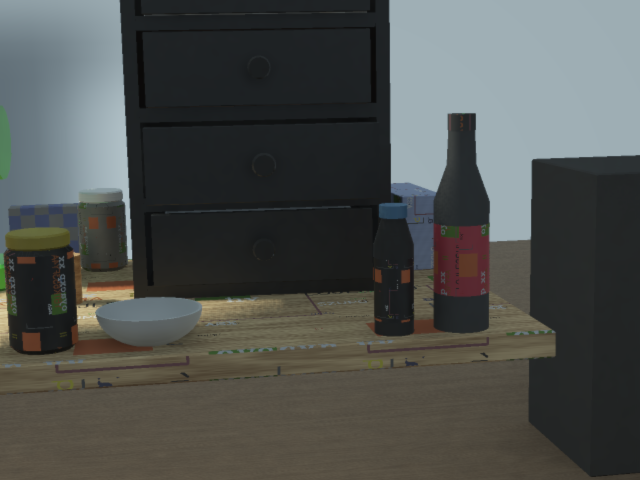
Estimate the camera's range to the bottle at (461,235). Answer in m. 1.12
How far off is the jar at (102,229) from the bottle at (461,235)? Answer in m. 0.59
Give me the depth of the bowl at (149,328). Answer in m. 1.07
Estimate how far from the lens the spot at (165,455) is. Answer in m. 2.86
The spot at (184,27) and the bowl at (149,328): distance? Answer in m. 0.40
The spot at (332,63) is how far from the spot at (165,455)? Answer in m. 1.81
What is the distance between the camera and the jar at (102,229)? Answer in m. 1.50
